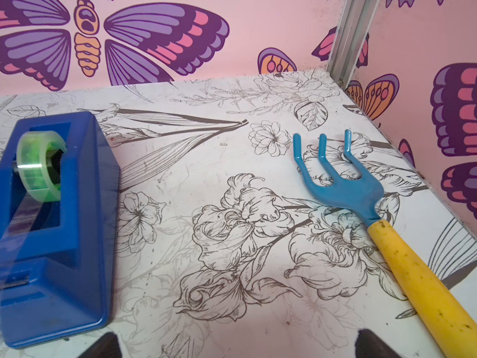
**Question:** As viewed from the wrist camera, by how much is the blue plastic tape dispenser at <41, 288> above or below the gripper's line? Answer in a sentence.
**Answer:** To line the gripper up with the blue plastic tape dispenser in its own frame, it must move 0.2 centimeters up.

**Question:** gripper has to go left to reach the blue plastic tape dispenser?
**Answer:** yes

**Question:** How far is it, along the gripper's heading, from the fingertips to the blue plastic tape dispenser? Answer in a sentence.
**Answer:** Along where the gripper points, the separation between its tips and the blue plastic tape dispenser is 2.7 centimeters.

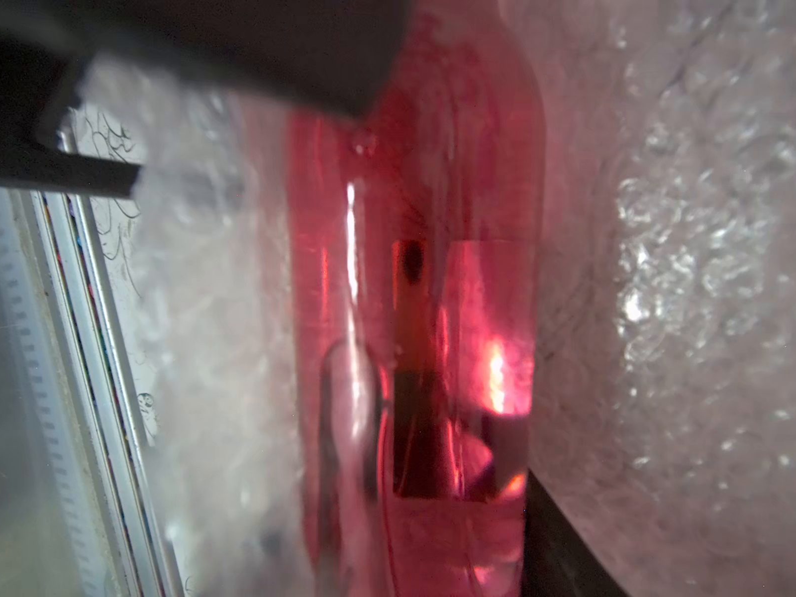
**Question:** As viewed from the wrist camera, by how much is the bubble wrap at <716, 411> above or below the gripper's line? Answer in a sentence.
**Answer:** To line the gripper up with the bubble wrap at <716, 411> in its own frame, it must move 2.9 centimeters up.

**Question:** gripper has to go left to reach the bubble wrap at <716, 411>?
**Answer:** no

